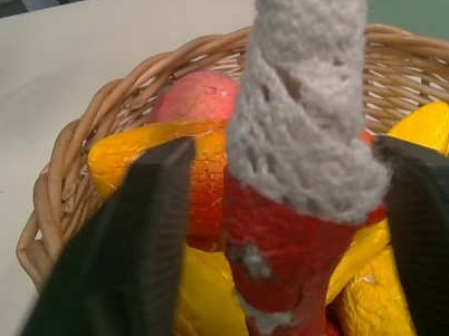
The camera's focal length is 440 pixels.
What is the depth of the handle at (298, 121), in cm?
6.3
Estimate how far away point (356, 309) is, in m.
0.164
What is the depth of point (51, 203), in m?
0.146
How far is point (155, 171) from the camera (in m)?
0.082
